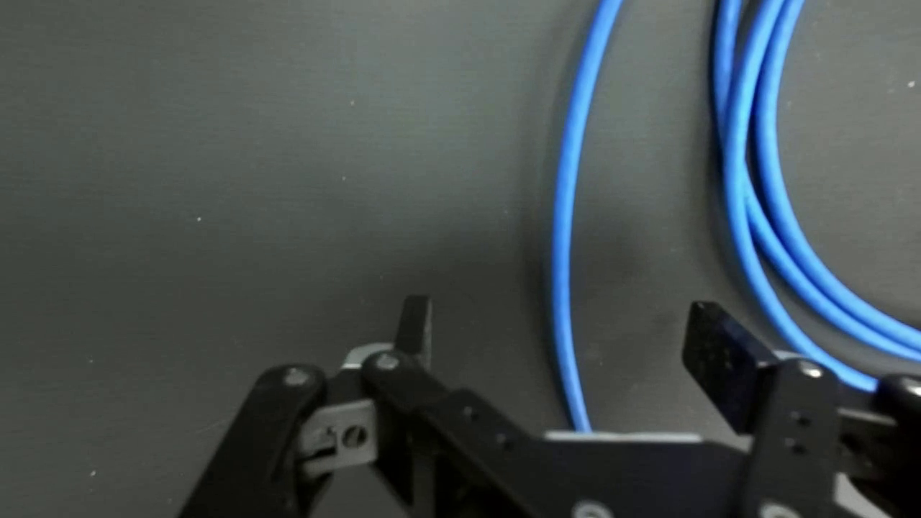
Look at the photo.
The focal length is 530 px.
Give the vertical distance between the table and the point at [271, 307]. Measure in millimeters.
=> 0
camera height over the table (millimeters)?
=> 172
